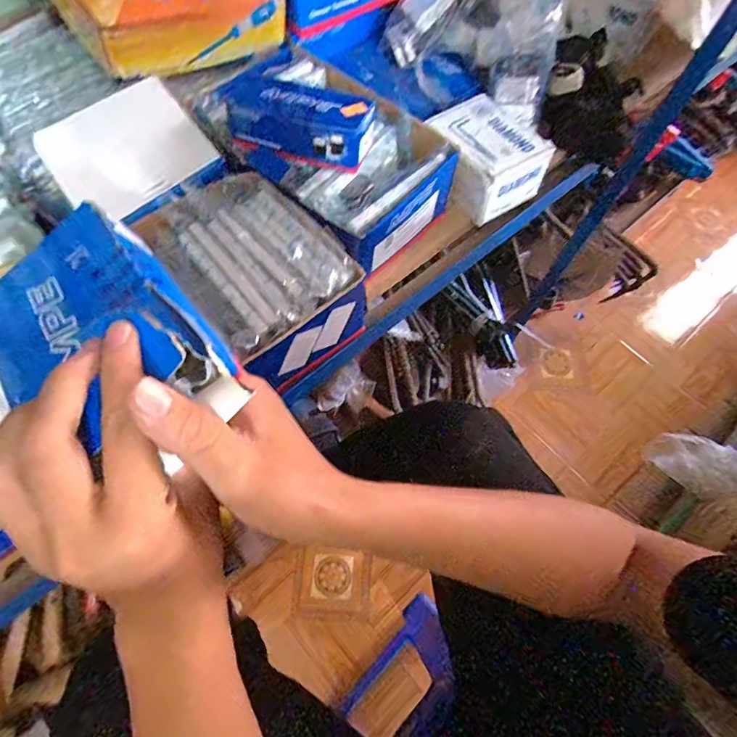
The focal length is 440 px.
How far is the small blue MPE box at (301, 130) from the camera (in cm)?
38.0
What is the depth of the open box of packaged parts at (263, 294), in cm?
36.9
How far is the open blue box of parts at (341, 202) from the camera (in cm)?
42.7
